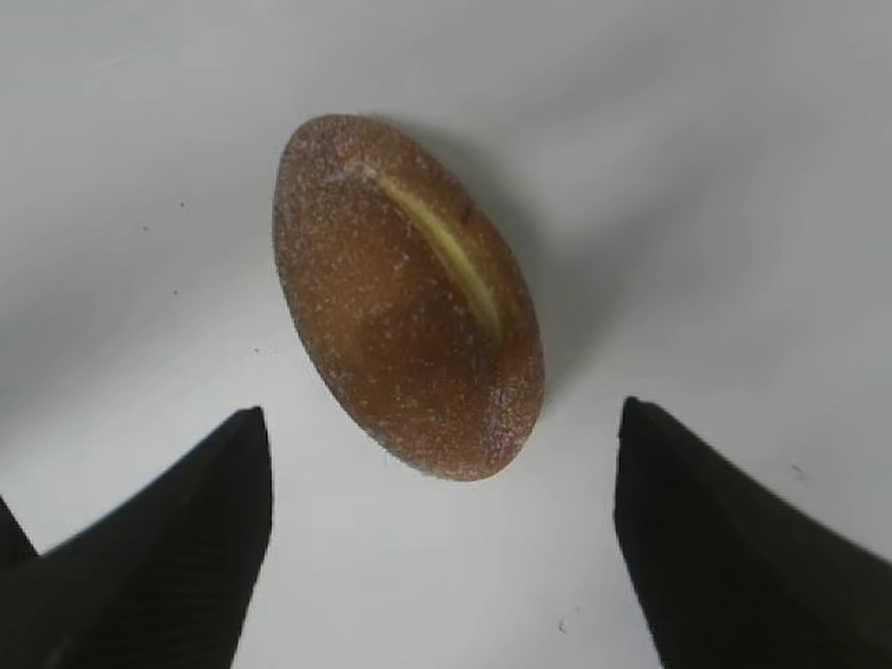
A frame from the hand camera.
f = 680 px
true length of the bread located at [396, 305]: 4.5 inches
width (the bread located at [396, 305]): 2.3 inches
